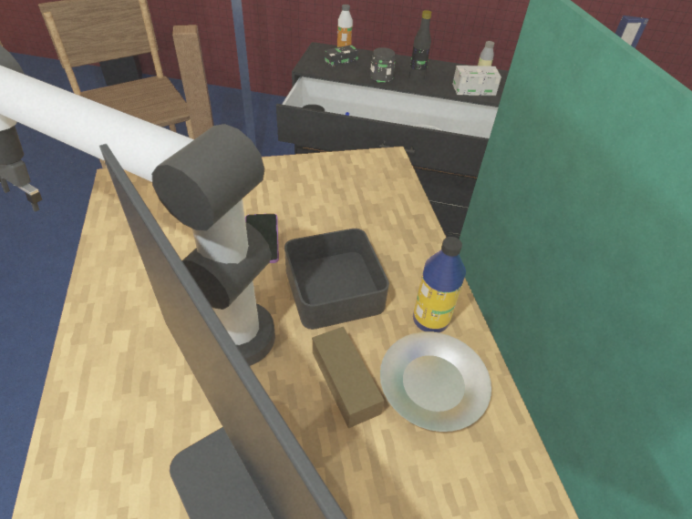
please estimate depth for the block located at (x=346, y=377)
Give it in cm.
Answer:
In this image, the depth of the block located at (x=346, y=377) is roughly 75.5 cm.
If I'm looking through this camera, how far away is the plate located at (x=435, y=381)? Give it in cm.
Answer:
The picture puts the plate located at (x=435, y=381) at a depth of 80.3 cm.
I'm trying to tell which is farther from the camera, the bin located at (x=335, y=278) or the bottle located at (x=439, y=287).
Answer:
Comparing the bin located at (x=335, y=278) with the bottle located at (x=439, y=287), the object at greater depth is the bin.
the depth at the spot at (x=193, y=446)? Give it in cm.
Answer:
From the viewpoint of this photo, the spot at (x=193, y=446) is 70.8 cm away.
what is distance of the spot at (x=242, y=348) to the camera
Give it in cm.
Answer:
From the look of it, the spot at (x=242, y=348) is 79.4 cm from the camera.
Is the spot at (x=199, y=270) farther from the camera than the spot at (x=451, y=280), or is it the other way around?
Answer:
Comparing the spot at (x=451, y=280) and the spot at (x=199, y=270), the more distant object is the spot at (x=451, y=280).
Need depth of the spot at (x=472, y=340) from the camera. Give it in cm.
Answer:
The z-distance from the camera to the spot at (x=472, y=340) is 86.6 cm.
